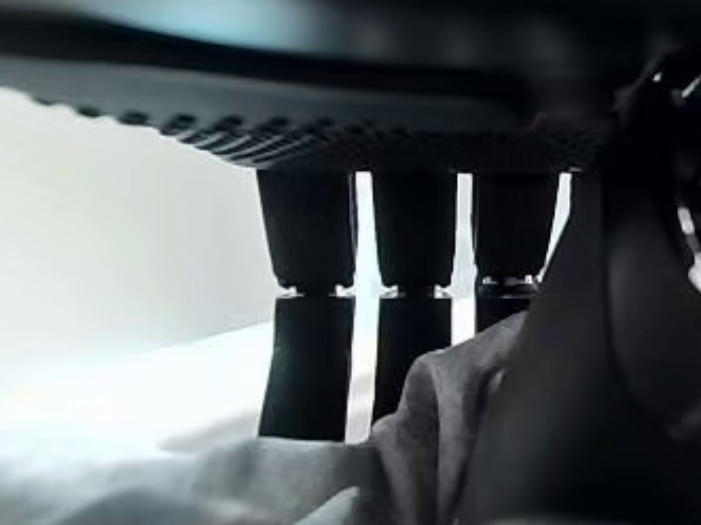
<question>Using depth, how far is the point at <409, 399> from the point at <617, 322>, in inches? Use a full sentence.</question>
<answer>The vector from the point at <409, 399> to the point at <617, 322> has a length of 2.2 inches.</answer>
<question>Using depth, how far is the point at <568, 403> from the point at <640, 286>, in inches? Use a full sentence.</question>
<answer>The vector from the point at <568, 403> to the point at <640, 286> has a length of 0.7 inches.</answer>
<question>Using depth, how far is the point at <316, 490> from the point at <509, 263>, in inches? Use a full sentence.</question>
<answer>The vector from the point at <316, 490> to the point at <509, 263> has a length of 2.3 inches.</answer>
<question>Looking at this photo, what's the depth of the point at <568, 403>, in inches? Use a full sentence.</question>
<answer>From the viewpoint of this photo, the point at <568, 403> is 2.6 inches away.</answer>
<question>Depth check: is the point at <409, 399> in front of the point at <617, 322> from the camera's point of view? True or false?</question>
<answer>false</answer>
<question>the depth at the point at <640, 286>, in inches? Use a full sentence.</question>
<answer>The z-distance from the camera to the point at <640, 286> is 2.3 inches.</answer>
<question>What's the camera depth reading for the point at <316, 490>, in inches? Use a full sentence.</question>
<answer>The point at <316, 490> is at a depth of 4.2 inches.</answer>
